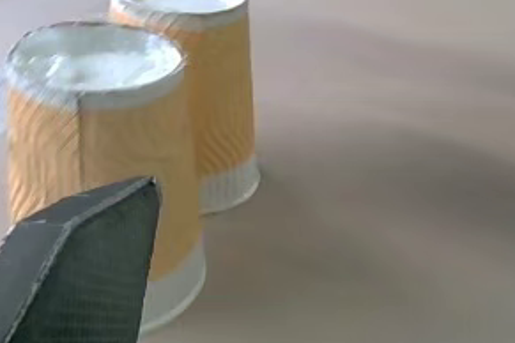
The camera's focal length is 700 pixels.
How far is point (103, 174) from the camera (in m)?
0.204
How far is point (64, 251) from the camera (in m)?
0.071
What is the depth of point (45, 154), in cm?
20.2
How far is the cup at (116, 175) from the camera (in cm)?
21.3
